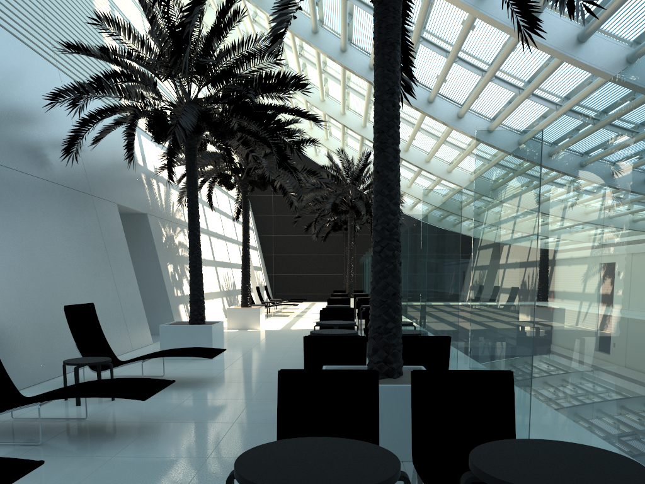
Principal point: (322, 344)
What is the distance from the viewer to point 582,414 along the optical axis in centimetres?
350

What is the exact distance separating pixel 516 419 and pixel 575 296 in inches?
50.3

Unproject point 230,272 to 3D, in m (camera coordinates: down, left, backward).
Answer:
(-3.07, 3.96, -23.57)

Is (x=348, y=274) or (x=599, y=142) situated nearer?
(x=599, y=142)

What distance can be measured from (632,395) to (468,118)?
14.8 metres

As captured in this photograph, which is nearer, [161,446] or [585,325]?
[585,325]

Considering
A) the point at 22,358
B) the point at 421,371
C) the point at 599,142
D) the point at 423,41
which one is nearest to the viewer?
the point at 599,142

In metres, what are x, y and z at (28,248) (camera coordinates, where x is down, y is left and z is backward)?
(-1.48, 4.54, -8.49)

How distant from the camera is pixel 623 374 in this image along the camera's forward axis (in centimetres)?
299

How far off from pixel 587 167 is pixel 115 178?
11.7 m

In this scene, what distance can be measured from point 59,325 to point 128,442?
467 cm

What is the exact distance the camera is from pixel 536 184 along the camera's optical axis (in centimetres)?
426

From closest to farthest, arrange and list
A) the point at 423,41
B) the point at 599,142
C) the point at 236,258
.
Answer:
the point at 599,142 < the point at 423,41 < the point at 236,258

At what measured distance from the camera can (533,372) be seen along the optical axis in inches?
173

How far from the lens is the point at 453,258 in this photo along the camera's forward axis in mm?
7136

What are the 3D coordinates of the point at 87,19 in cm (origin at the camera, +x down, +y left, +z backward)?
(-781, 564, -1320)

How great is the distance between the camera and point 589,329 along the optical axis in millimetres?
3411

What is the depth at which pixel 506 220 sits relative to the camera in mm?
4303

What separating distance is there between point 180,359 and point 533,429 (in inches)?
291

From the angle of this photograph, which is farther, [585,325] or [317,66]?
[317,66]

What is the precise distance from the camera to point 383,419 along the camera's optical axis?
4.53 m

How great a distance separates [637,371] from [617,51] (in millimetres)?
9475

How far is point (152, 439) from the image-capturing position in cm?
521
